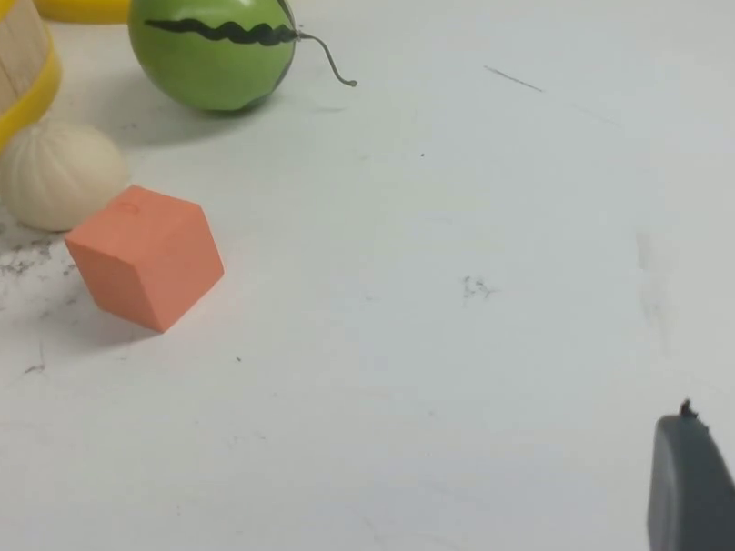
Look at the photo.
Q: How far is the point at x=168, y=294 from me, looking through this camera?
A: 31.2 centimeters
Q: Who's farther from the camera here, the point at x=683, y=153 or the point at x=720, y=306?
A: the point at x=683, y=153
Q: From the camera, how far is the point at x=186, y=318?
A: 32.0 centimeters
Q: How far off is the point at x=404, y=68 from whoever took this picture?
A: 43.4 centimeters
Q: Give me the range from the camera to the point at x=636, y=36.
A: 42.7 centimeters
Q: I need to know if the point at x=709, y=108 is closer than 78 centimeters to the camera. True or false?
A: true
Q: How much is the distance from the point at x=186, y=318 to the point at x=636, y=36?
A: 27.5 centimeters
